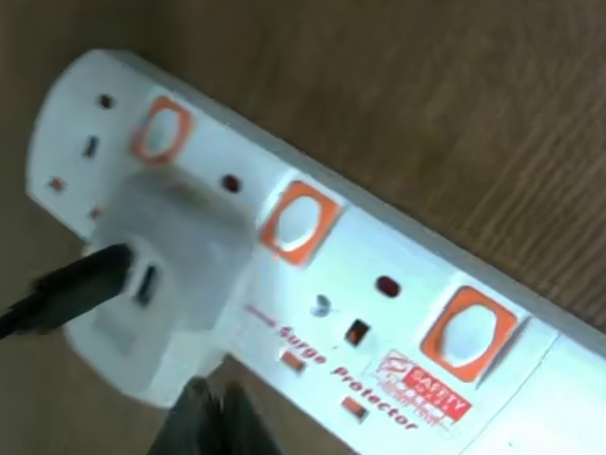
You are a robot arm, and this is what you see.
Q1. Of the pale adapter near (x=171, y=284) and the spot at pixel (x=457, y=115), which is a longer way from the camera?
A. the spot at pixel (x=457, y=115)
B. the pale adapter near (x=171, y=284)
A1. A.

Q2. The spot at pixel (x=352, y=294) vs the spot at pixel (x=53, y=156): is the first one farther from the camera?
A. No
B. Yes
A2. A.

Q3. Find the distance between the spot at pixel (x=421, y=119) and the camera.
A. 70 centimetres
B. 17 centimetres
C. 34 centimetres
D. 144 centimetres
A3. B.

